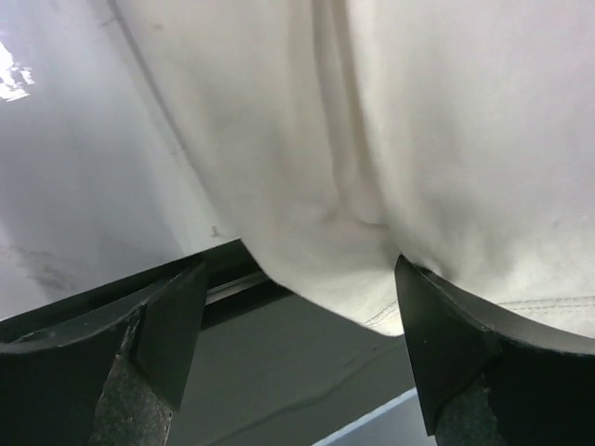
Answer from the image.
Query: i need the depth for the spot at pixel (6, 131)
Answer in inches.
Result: Approx. 3.5 inches.
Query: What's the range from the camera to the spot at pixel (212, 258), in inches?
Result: Approx. 5.2 inches.
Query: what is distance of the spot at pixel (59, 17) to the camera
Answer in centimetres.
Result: Approx. 8.3 centimetres.
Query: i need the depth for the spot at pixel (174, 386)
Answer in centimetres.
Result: Approx. 11.3 centimetres.
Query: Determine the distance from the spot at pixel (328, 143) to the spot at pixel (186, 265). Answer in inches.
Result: Approx. 2.6 inches.
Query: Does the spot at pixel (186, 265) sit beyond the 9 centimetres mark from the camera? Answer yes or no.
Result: Yes.
